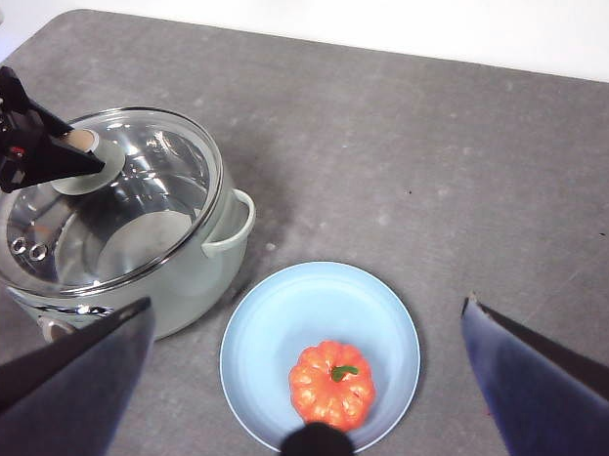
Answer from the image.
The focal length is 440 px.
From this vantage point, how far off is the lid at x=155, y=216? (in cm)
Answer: Roughly 55 cm.
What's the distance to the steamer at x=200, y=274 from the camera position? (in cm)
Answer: Looks like 43 cm.
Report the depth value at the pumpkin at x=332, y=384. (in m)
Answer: 0.39 m, roughly.
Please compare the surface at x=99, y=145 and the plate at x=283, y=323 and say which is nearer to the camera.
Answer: Pretty sure it's the surface at x=99, y=145.
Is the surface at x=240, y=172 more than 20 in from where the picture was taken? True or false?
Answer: True.
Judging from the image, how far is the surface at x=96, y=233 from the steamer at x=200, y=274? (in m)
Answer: Just about 0.17 m.
